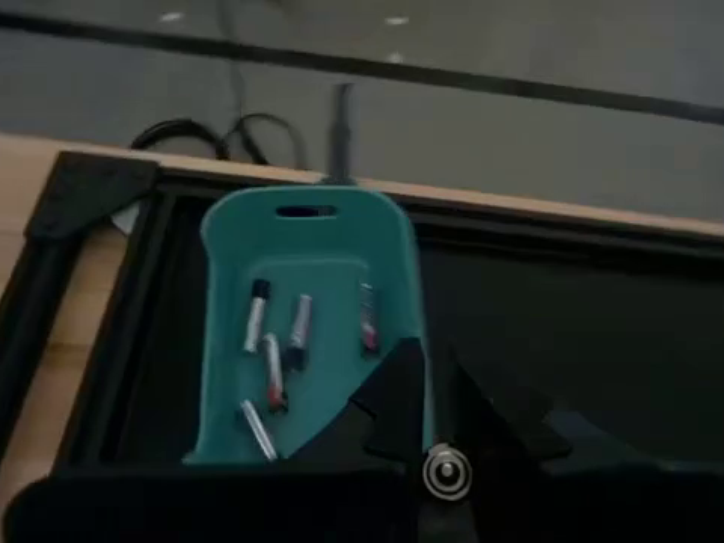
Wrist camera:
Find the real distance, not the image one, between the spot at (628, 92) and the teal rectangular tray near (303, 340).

168.4 centimetres.

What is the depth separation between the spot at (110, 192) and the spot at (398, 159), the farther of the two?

107.9 centimetres.

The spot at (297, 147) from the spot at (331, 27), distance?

49.7 centimetres.

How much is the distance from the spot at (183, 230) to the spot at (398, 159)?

113.4 centimetres.

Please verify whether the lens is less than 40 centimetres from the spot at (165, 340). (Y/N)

Y.

